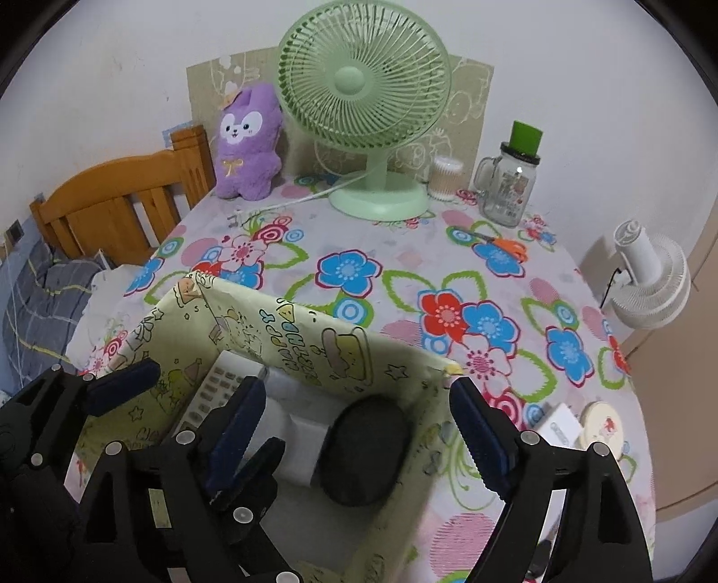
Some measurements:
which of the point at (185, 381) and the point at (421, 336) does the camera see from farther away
The point at (421, 336).
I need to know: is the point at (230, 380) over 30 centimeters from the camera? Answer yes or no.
No.
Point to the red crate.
Not in view.
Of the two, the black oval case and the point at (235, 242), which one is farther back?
The point at (235, 242).
